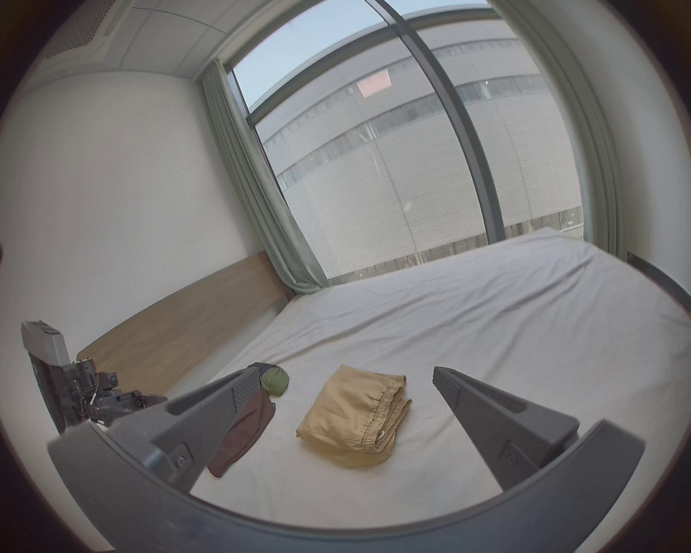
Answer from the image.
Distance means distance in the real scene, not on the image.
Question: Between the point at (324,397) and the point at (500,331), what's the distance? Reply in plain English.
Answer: Around 20.4 in.

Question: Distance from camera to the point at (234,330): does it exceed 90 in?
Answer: no

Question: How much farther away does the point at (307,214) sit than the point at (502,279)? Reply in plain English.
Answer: 31.1 in.

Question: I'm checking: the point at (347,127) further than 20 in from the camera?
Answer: yes

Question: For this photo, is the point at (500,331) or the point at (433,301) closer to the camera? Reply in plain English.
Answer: Going with the point at (500,331).

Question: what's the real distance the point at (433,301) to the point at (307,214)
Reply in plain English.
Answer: My estimate is 43.9 in.

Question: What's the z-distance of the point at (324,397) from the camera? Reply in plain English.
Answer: Roughly 17.0 in from the viewpoint.

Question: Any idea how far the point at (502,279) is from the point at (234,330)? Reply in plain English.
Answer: Around 56.9 in.

